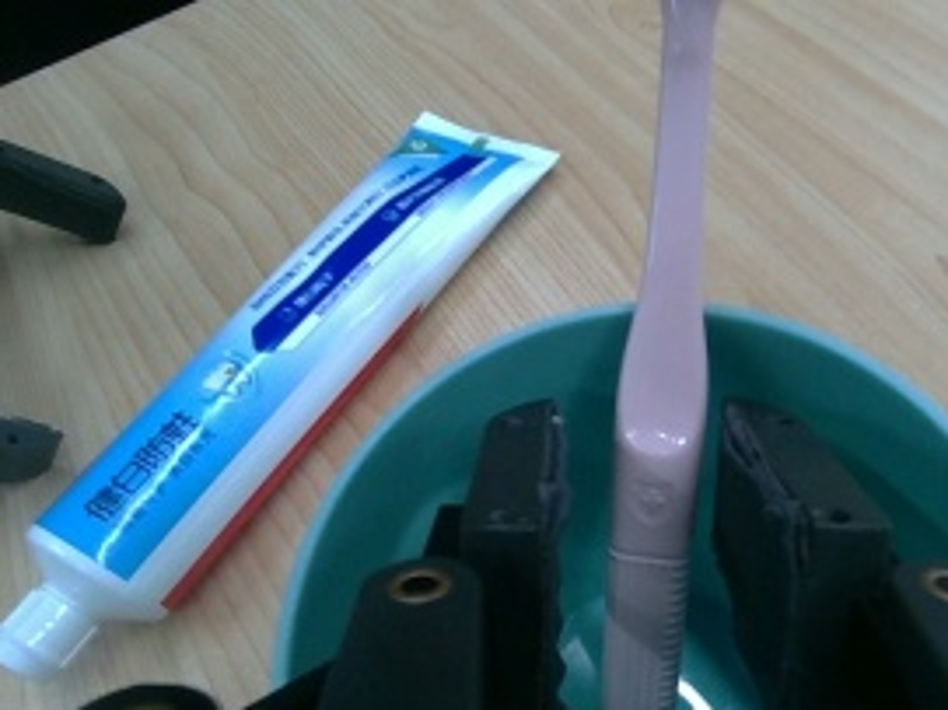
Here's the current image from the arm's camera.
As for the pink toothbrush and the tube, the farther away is the tube.
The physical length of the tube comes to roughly 8 inches.
